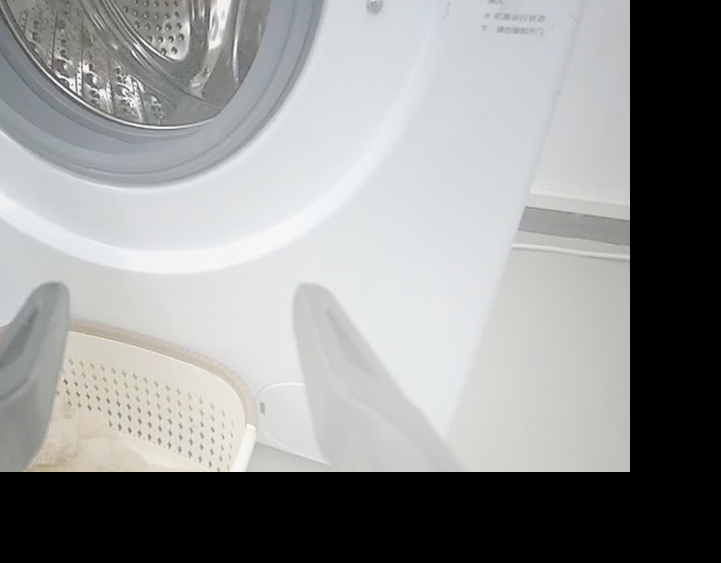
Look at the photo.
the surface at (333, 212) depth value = 40.5cm
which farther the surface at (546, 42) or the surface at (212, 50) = the surface at (212, 50)
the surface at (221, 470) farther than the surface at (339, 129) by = 16.5cm
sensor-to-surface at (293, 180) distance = 41.9cm
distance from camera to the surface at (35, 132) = 45.4cm
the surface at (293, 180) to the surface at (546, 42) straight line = 17.0cm
